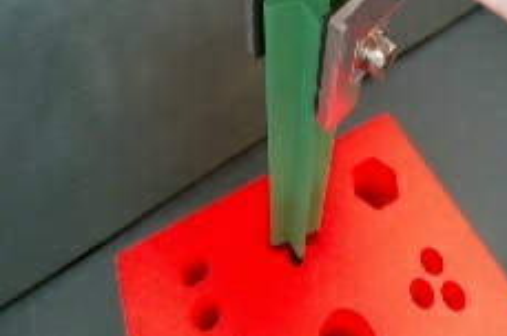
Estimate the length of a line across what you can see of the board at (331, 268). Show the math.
Real size: about 25.4 cm
Edge pixels: (118, 268), (499, 268)
Size in the image = 499 - 118 = 381 px
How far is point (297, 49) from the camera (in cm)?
12.1
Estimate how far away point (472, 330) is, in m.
0.210
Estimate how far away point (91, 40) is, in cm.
27.8
